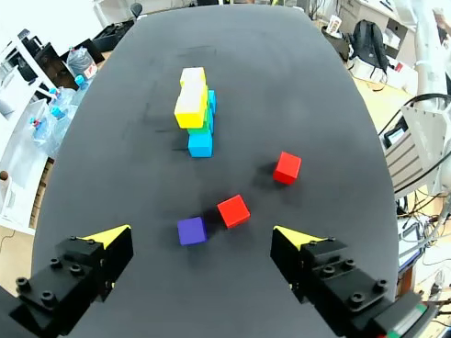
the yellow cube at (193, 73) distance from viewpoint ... 25.7 cm
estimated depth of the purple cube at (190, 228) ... 22.1 cm
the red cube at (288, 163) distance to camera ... 23.9 cm
